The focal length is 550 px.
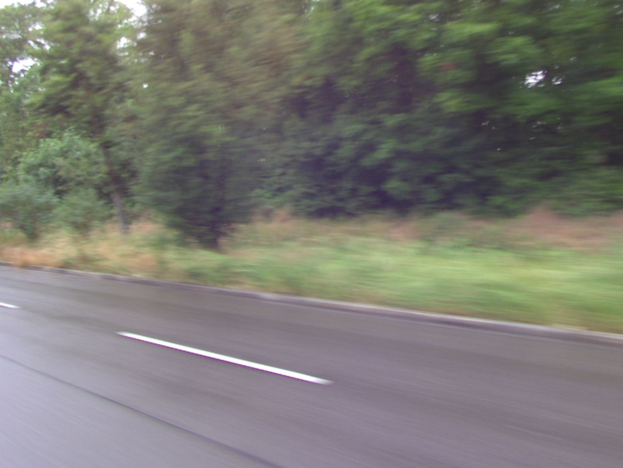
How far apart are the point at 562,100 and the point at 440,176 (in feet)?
15.7

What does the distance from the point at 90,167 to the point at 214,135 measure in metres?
19.5

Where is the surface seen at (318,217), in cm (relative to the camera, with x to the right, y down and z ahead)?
(21, -54, 1919)

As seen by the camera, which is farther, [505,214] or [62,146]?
[62,146]

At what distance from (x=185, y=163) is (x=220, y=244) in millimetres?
2531

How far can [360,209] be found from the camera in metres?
17.8

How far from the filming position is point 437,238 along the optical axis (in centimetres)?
1441

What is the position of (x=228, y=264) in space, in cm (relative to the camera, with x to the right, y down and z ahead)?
(-157, 55, 1030)

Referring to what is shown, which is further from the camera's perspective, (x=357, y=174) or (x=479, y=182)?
(x=357, y=174)

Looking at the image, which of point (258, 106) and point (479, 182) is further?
point (479, 182)

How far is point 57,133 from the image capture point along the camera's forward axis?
1249 inches

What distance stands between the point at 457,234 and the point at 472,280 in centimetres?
655

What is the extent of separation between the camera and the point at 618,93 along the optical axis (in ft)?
41.4

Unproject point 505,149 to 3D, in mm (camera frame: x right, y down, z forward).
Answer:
(6195, -2644, 17931)

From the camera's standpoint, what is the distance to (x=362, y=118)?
55.8 ft

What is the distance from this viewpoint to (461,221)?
581 inches

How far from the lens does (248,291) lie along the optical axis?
9808mm

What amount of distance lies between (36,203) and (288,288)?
42.6ft

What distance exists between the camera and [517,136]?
14980 mm

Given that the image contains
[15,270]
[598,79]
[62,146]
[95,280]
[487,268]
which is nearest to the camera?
[487,268]

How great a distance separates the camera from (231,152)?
1072cm

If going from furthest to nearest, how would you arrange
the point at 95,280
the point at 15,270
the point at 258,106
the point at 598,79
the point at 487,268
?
1. the point at 15,270
2. the point at 598,79
3. the point at 95,280
4. the point at 258,106
5. the point at 487,268

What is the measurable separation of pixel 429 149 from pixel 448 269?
8.22 m
